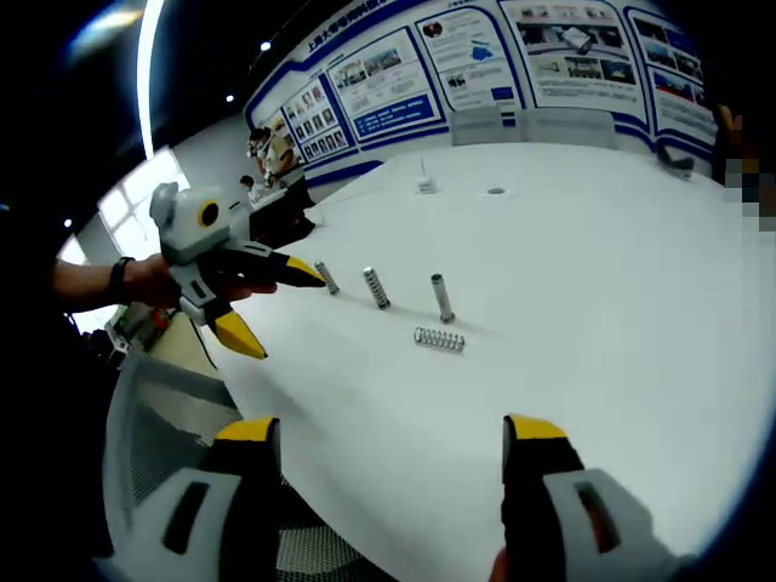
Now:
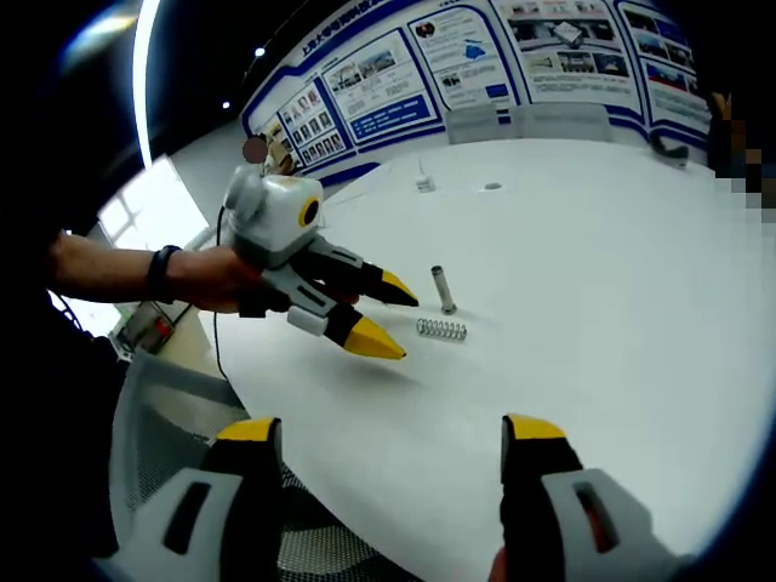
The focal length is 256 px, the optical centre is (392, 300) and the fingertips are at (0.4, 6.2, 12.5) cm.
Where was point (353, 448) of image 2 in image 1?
[349, 451]
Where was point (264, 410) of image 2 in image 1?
[259, 410]
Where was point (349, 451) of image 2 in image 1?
[344, 456]
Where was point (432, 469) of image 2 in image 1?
[427, 476]
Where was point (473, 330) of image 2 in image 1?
[471, 341]
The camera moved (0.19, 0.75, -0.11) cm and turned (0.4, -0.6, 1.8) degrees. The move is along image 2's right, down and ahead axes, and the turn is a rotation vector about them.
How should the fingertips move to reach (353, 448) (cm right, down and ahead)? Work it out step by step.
Same point in image 1: (349, 451)
Lens distortion: too large to triangulate
Estimated depth ≈ 19.5 cm
Right of the camera ≈ -3.4 cm
Down from the camera ≈ 12.9 cm
From the fingertips = (right, down, depth) - fingertips = (-3.4, 12.9, 19.5) - (0.4, 6.2, 12.5) = (-3.8, 6.7, 7.0) cm
If I closed now, would that point be between the fingertips? no
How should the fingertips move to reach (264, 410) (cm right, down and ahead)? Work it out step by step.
Same point in image 1: (259, 410)
Lens distortion: too large to triangulate
Estimated depth ≈ 26.2 cm
Right of the camera ≈ -15.5 cm
Down from the camera ≈ 13.4 cm
From the fingertips = (right, down, depth) - fingertips = (-15.5, 13.4, 26.2) - (0.4, 6.2, 12.5) = (-15.9, 7.2, 13.7) cm
If I closed now, would that point be between the fingertips? no
